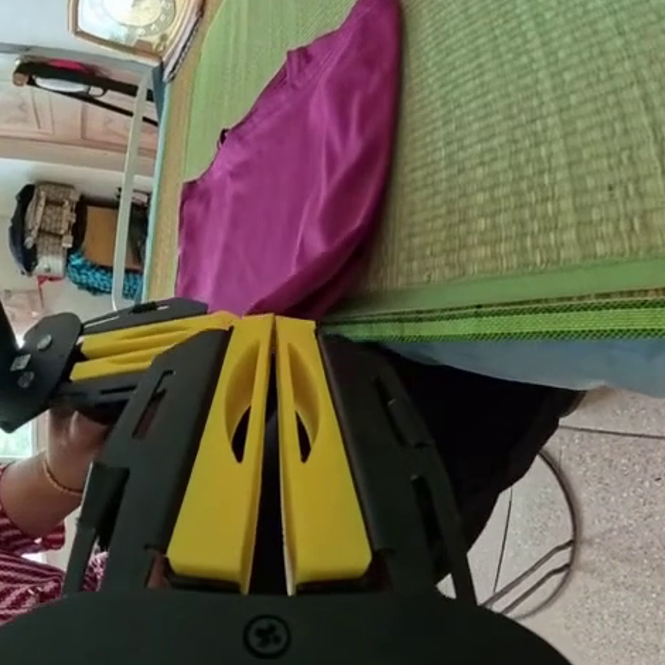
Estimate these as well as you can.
<question>Distance of the point at column 456, row 234 from the lens? Tell me briefly.</question>
<answer>Roughly 22.7 cm from the viewpoint.</answer>
<question>Who's closer to the camera, the point at column 33, row 55 or the point at column 538, row 549? Answer in a sentence.</question>
<answer>That would be the point at column 538, row 549.</answer>
<question>If I'm looking through this camera, how far away is the point at column 14, row 31? Tell me briefly.</question>
<answer>84.3 cm from the camera.</answer>
<question>What's the depth to the point at column 599, row 229? Tell me briefly.</question>
<answer>Around 16.0 cm.</answer>
<question>Distance of the point at column 40, row 307 from the lens? Tell me briefly.</question>
<answer>Depth: 258.0 cm.</answer>
<question>How far into the scene is the point at column 177, row 91, counting from the camera? Tell me briefly.</question>
<answer>Looks like 101.7 cm.</answer>
<question>What's the as-the-crow-flies distance from the point at column 177, row 91 to the point at column 599, row 229? Tell me briefly.</question>
<answer>About 124.5 cm.</answer>
